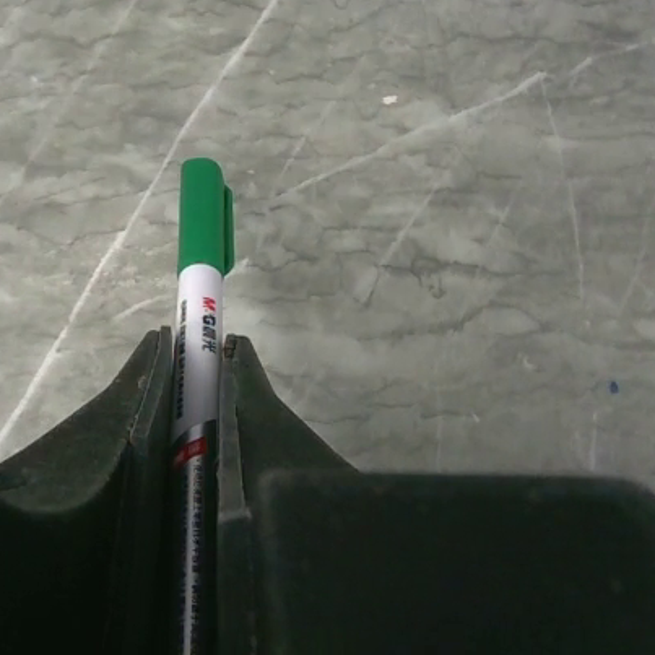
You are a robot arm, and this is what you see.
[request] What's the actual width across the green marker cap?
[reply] Roughly 0.6 in.
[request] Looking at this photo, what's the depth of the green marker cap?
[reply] Roughly 7.1 in.
